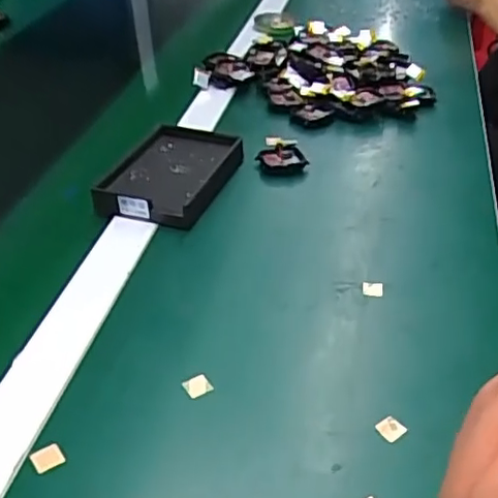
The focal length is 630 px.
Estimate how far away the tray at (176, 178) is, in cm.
59.1
